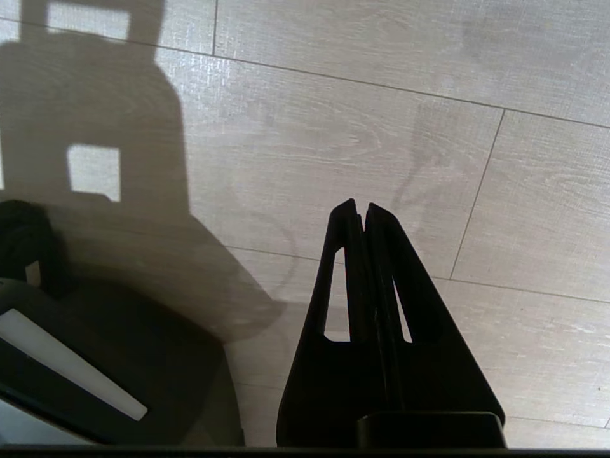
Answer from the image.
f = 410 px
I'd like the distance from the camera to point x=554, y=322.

48.1 centimeters.

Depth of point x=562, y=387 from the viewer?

51.5 centimeters.

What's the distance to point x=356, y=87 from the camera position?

39.5 centimeters.

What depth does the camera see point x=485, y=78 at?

38.3 centimeters.

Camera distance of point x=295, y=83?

39.7 centimeters.

